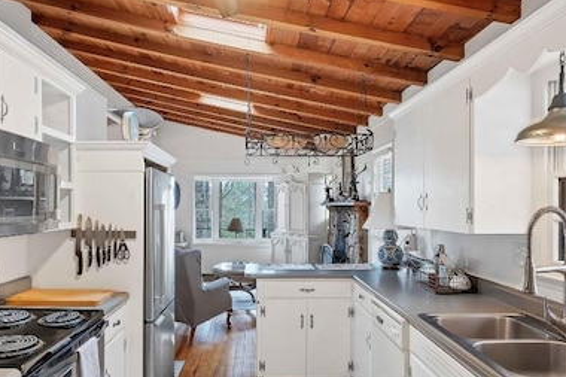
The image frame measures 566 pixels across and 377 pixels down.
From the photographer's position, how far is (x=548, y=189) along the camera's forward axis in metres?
2.49

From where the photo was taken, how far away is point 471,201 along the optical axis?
2536 millimetres

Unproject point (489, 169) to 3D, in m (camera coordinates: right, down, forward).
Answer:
(1.12, -0.10, 2.53)

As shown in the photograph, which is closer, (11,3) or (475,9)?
(475,9)

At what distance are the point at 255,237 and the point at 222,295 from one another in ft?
9.67

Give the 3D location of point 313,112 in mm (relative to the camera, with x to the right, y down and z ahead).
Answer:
(348, -893, 5401)

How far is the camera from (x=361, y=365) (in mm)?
3342

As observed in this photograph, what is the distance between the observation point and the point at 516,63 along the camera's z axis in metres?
2.18

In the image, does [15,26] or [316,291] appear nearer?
[15,26]

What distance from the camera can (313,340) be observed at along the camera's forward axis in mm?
3605

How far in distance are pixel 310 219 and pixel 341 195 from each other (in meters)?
2.10

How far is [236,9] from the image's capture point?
6.47ft

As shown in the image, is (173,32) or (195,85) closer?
(173,32)

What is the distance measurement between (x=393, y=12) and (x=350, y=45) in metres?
0.60

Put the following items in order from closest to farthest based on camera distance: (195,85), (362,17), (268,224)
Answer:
(362,17) < (195,85) < (268,224)

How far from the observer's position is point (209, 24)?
11.0 ft

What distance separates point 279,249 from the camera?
7.64 metres

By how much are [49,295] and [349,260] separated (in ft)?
12.3

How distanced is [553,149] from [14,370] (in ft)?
8.81

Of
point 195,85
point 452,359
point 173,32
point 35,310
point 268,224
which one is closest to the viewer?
point 452,359

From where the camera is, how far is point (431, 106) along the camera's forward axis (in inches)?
122

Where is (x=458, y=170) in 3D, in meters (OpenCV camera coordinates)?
(1.01, -0.10, 2.70)

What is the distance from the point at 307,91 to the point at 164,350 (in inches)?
111
